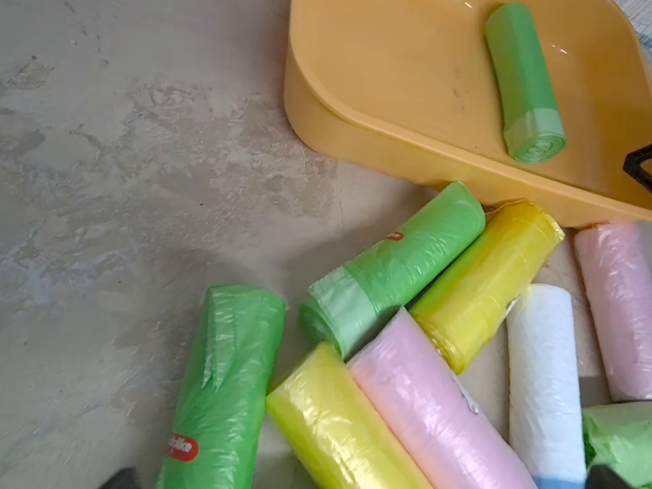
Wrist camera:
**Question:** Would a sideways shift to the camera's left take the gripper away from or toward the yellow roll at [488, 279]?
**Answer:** away from

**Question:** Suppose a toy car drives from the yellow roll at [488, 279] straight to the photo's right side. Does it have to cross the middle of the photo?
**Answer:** no

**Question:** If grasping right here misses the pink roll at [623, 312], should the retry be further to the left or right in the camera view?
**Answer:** right

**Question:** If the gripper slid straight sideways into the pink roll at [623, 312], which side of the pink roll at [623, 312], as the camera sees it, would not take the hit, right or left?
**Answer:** right

